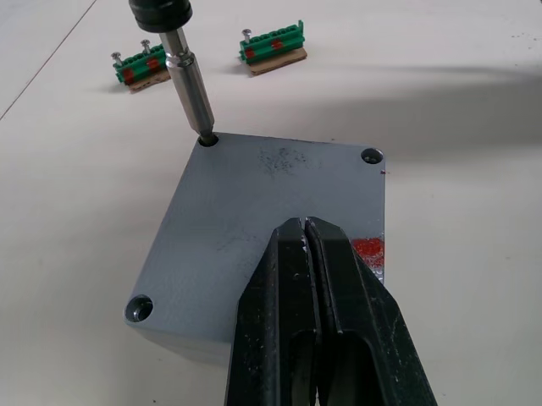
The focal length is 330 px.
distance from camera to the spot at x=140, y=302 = 3.7 inches
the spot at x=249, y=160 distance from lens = 4.7 inches
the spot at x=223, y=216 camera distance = 4.2 inches
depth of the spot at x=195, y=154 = 4.9 inches
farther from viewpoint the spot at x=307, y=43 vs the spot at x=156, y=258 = the spot at x=307, y=43
